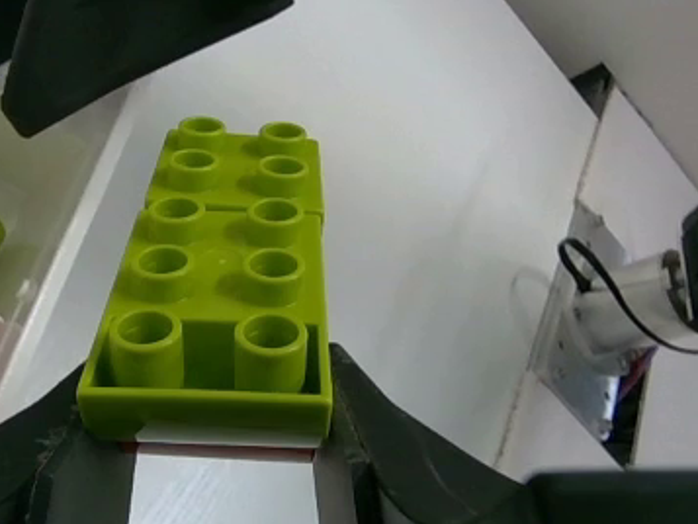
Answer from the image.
Estimate the camera's range to the spot at pixel (618, 135).
a) 493 mm
b) 806 mm
b) 806 mm
Is the spot at pixel (593, 159) less than 350 mm from the camera?
a) Yes
b) No
b) No
Find the real distance, not the image one, between the spot at pixel (102, 368) and the spot at pixel (180, 501).
a) 422 mm
b) 274 mm
b) 274 mm
I'm trying to figure out if the spot at pixel (534, 122) or the spot at pixel (180, 501) is closer to the camera. Which?
a) the spot at pixel (180, 501)
b) the spot at pixel (534, 122)
a) the spot at pixel (180, 501)
How much distance separates the camera from the spot at pixel (102, 368)?
a) 213 mm
b) 430 mm
c) 866 mm
d) 106 mm
d) 106 mm
